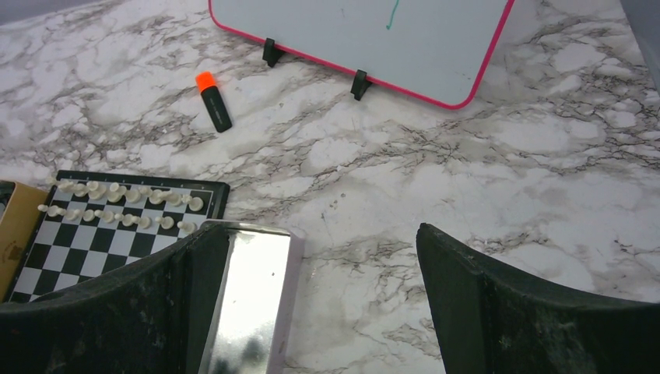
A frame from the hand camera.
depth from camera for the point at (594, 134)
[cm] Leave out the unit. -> 38.1
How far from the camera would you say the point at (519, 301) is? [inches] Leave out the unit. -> 2.7
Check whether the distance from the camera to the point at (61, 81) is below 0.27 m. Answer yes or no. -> No.
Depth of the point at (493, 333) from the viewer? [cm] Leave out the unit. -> 7.8
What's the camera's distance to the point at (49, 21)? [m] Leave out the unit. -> 0.660
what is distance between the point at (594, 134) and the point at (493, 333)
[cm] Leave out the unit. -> 41.2
